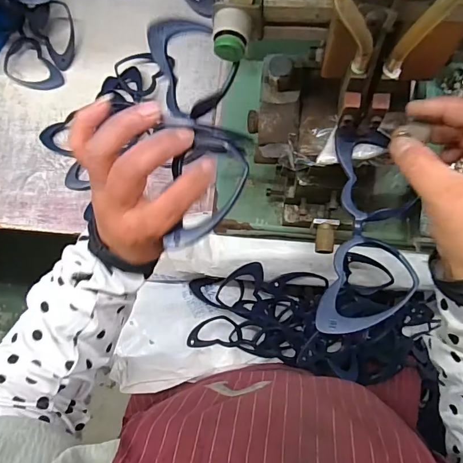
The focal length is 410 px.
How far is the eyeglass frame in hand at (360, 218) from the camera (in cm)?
28.3
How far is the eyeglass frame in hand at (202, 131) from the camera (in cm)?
26.2
